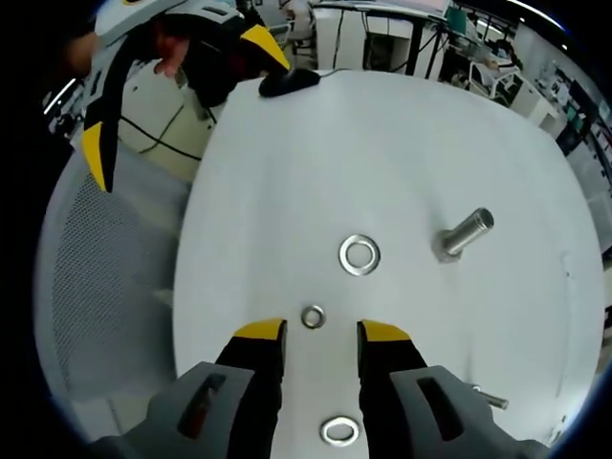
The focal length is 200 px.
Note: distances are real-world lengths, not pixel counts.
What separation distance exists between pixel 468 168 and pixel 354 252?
0.20 meters

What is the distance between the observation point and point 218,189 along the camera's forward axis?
0.21 metres

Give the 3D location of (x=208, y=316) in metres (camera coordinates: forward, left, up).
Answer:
(0.154, 0.093, -0.074)

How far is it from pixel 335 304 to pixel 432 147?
229 mm

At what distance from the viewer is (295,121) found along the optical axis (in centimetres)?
24.5

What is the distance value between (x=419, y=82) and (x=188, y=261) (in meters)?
0.51

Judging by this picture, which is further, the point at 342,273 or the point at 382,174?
the point at 382,174

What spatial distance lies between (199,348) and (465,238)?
0.24 m

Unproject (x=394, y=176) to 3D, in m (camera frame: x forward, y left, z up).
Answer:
(0.199, -0.087, 0.062)

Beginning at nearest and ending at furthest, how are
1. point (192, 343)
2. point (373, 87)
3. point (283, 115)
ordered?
point (192, 343) < point (283, 115) < point (373, 87)

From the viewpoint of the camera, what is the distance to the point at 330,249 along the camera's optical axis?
0.17 meters

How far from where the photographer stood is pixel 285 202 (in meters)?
0.19

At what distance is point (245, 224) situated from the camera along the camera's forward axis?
18.8cm

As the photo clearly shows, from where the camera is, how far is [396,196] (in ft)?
0.62

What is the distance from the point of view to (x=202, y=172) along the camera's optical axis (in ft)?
0.72

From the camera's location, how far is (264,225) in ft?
0.61

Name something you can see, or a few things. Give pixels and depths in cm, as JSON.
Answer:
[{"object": "small washer", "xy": [313, 316], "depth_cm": 15.1}, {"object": "large upright bolt", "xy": [466, 232], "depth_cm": 12.3}, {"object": "large washer", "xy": [360, 254], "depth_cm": 16.9}]

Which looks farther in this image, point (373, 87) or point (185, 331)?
point (373, 87)
